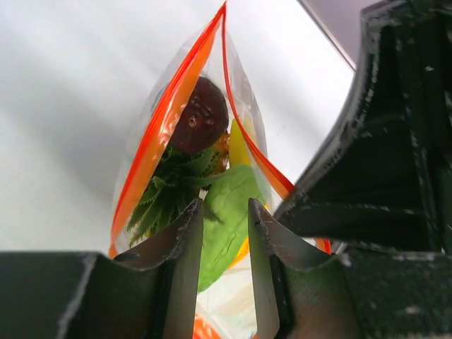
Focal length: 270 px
Query: left or right: which way must the pineapple crown located at (166, 191) be moved to line up with the gripper?
Result: right
Query: So, is the dark red fruit located at (199, 116) within 50 mm of the straight line the gripper's pointing along? (Y/N)
Result: Y
Query: Judging by the image, which way, down or up, should the dark red fruit located at (199, 116) go to reach the pineapple crown located at (166, 191)?
Result: down
Query: fingertips past the pineapple crown located at (166, 191) after moving the gripper 60 mm forward? (Y/N)
Result: Y
